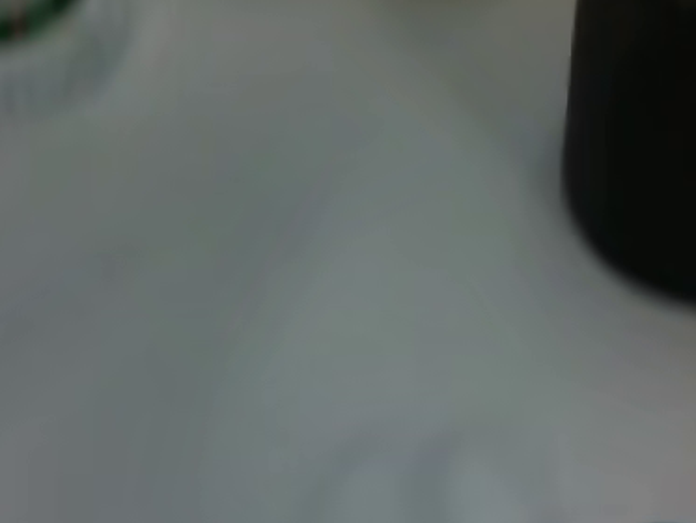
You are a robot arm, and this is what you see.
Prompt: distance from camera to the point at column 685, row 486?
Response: 25.5 cm

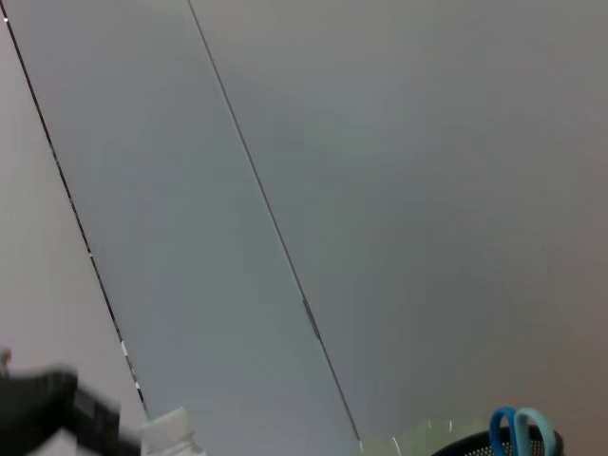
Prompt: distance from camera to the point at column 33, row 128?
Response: 90.9 cm

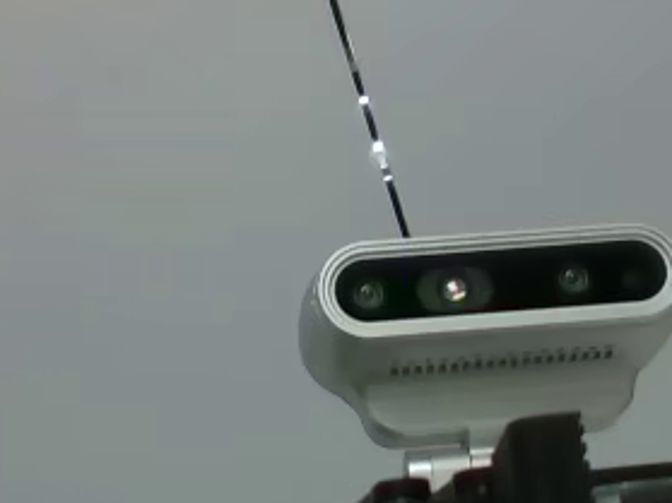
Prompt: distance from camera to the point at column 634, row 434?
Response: 77.3 cm

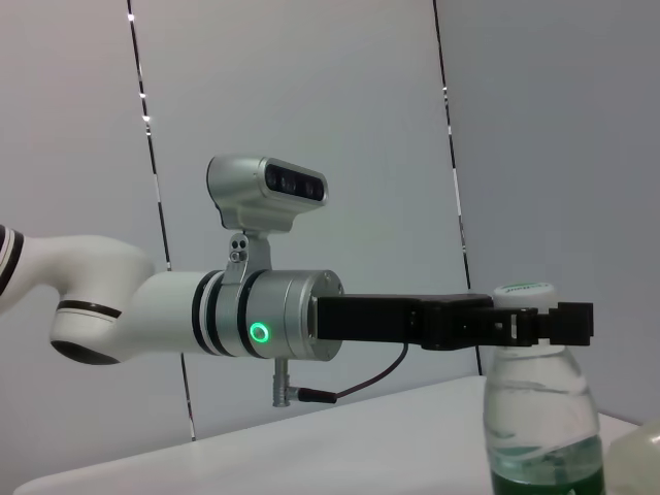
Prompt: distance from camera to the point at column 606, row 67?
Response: 58.9 cm

